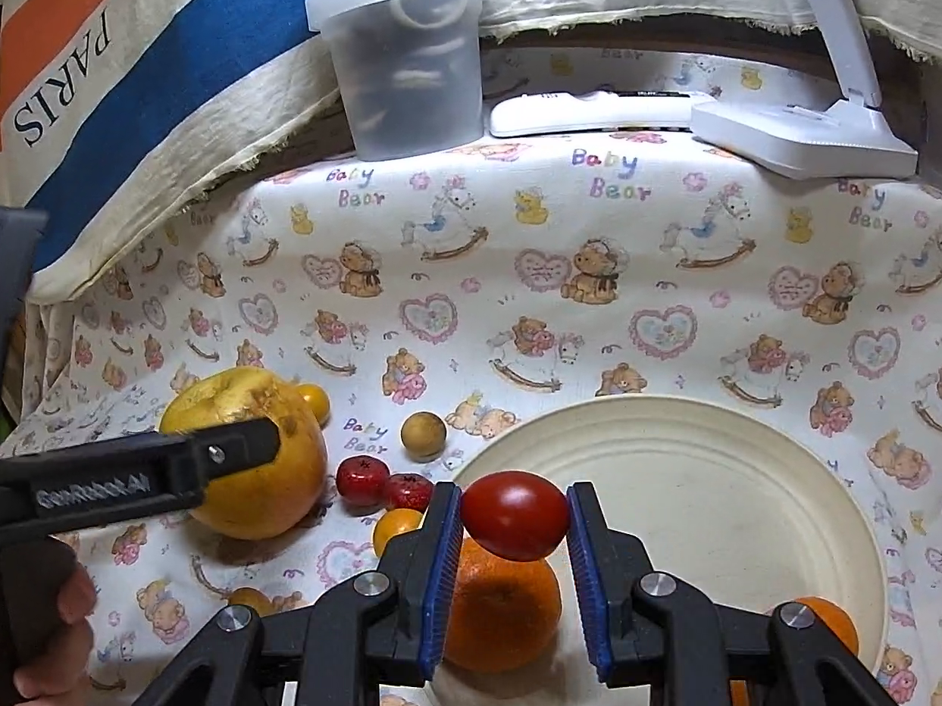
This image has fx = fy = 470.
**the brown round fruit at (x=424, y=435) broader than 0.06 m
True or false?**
false

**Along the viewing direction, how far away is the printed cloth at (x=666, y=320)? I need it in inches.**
9.3 in

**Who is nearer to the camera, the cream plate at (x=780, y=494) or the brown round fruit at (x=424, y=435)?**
the cream plate

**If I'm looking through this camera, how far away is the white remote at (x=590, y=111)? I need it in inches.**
8.8 in

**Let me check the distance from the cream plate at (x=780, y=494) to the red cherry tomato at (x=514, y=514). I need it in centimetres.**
15.8 cm

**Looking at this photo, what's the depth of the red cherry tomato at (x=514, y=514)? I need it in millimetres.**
107 mm

